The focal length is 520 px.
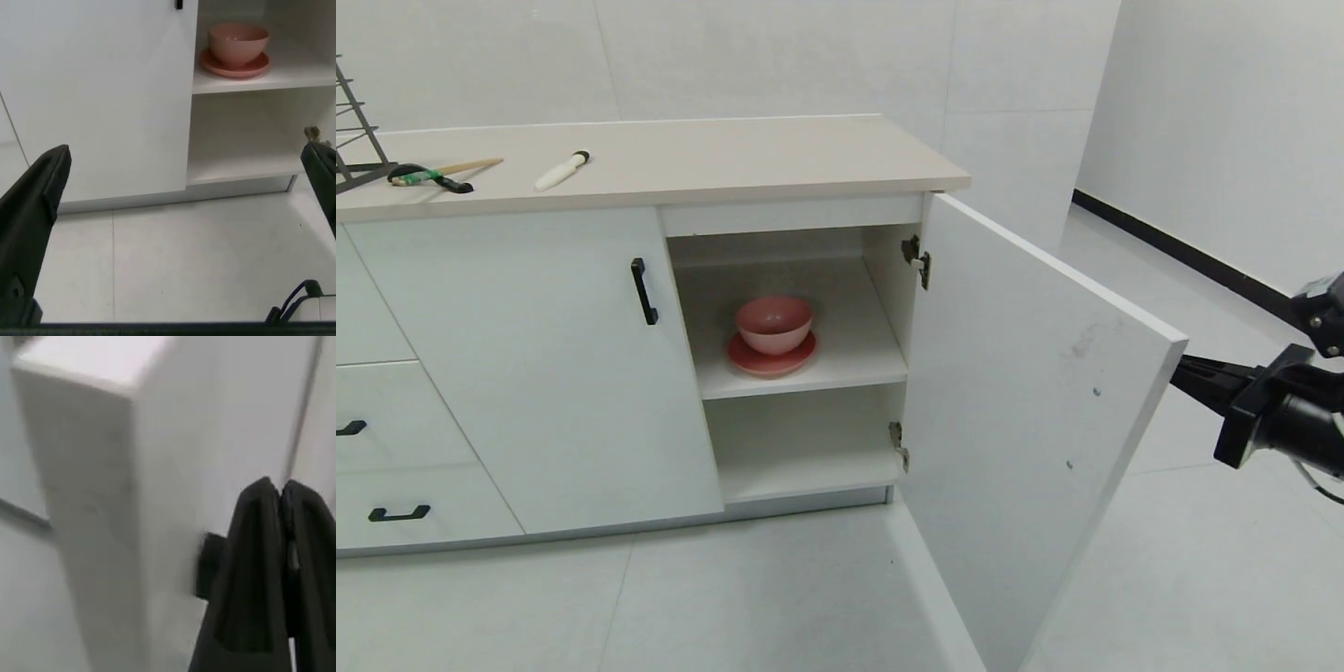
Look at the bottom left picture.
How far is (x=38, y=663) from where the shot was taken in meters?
0.84

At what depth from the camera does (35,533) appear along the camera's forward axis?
1.01 meters

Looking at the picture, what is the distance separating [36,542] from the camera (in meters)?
1.00

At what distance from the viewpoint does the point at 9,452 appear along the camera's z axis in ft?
2.82

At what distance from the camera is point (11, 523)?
1032mm

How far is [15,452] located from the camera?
0.85 meters

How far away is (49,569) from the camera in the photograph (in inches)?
37.68

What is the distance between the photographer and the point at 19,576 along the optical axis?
95.2 centimetres

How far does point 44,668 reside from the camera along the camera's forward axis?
2.743 ft

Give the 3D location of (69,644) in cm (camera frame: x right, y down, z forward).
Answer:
(-15.5, 22.8, 85.7)
